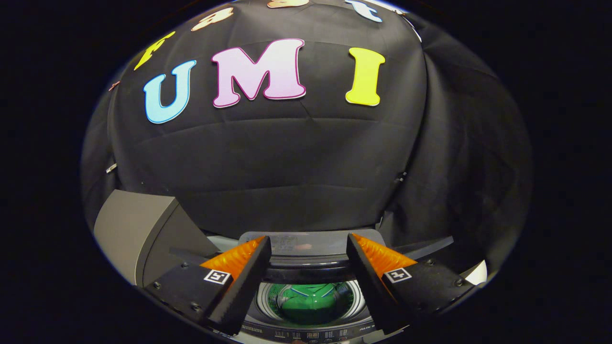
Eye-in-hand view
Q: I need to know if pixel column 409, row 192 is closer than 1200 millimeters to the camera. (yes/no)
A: Yes.
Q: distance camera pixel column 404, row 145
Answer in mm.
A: 660 millimeters.
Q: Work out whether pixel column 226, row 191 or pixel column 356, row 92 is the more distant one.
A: Pixel column 226, row 191.
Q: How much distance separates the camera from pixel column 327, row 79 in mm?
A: 461 millimeters.
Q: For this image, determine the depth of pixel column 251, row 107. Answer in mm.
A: 494 millimeters.
